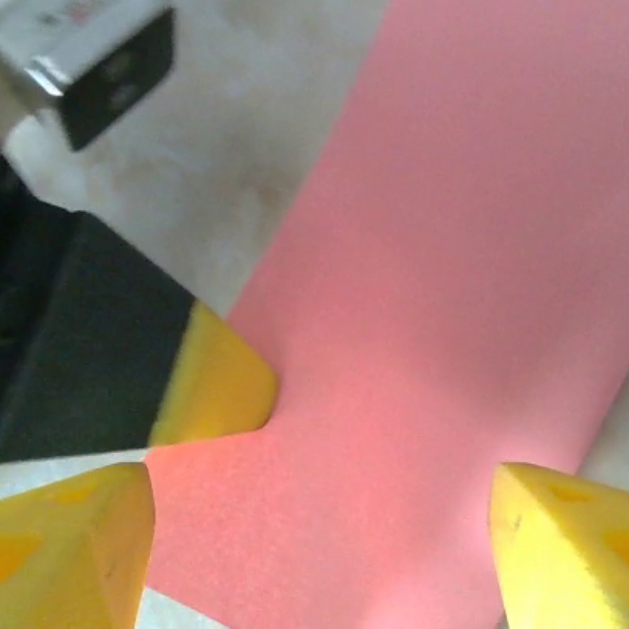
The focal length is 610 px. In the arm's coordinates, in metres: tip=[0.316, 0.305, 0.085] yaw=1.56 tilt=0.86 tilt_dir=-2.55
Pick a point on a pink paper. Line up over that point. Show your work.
Pink paper: pixel (453, 295)
Where the gripper would land: (479, 457)
Gap right in the image: about -0.004 m
Gap up in the image: about 0.042 m
Image right, in the arm's axes = (cos(yaw), sin(yaw)) = (cos(1.56), sin(1.56)) = (0.011, 1.000)
Image up, in the arm's axes = (-sin(yaw), cos(yaw)) = (-1.000, 0.011)
Move = gap right * image right + gap up * image up = -0.004 * (0.011, 1.000) + 0.042 * (-1.000, 0.011) = (-0.042, -0.004) m
New position = tip + move = (0.316, 0.305) + (-0.042, -0.004) = (0.274, 0.301) m
Length of the move = sqrt((-0.042)^2 + (-0.004)^2) = 0.042 m
Lined up before moving (within 0.02 m)? 0.042 >= 0.02, so no
